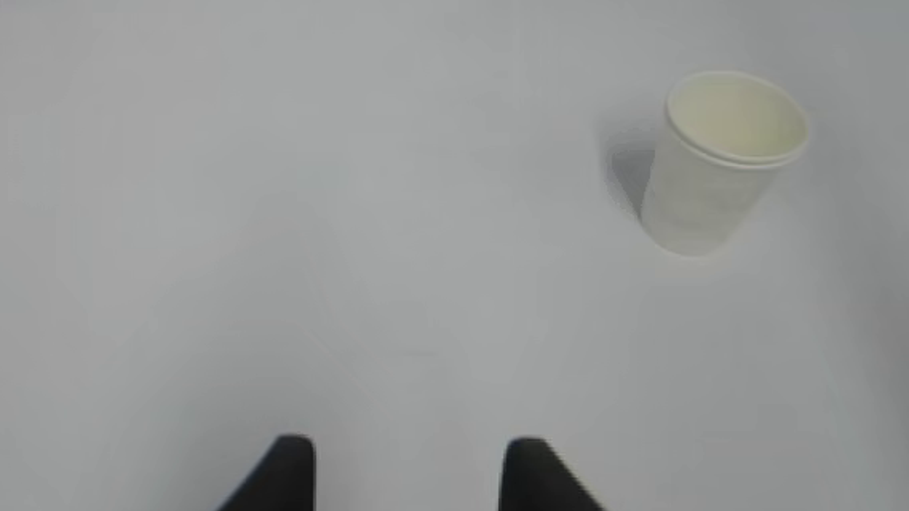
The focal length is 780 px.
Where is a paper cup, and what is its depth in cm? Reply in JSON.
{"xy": [735, 126], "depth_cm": 43.3}
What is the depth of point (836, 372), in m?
0.41
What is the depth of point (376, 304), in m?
0.43
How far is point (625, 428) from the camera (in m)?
0.39
